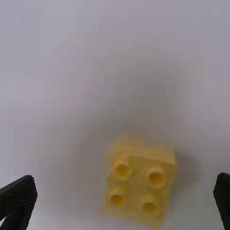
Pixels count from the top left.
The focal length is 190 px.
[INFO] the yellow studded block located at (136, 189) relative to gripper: 0.5 centimeters to the right; 0.2 centimeters down; 0.1 centimeters back
